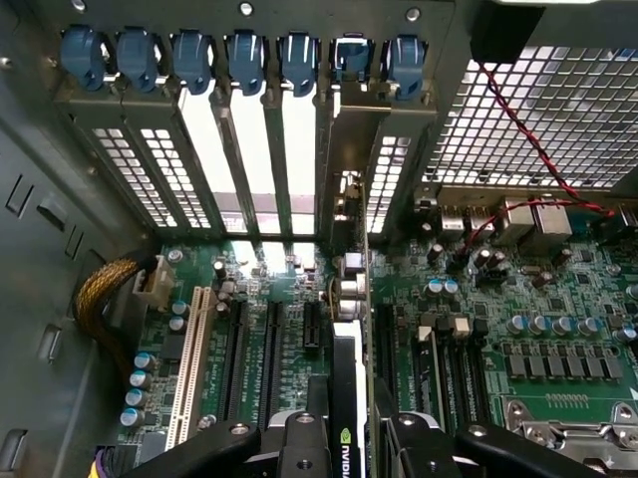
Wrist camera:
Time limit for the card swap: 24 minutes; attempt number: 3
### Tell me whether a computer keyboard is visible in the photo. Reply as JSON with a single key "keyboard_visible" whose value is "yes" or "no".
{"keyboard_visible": "no"}

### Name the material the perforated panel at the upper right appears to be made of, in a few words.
bare metal

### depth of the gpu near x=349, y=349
Around 14.8 cm.

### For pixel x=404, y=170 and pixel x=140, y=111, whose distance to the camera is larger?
Pixel x=404, y=170 is farther.

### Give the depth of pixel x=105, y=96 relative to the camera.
Pixel x=105, y=96 sits about 15.2 cm away.

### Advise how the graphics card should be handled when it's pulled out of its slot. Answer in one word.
gently

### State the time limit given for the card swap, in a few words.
24 minutes

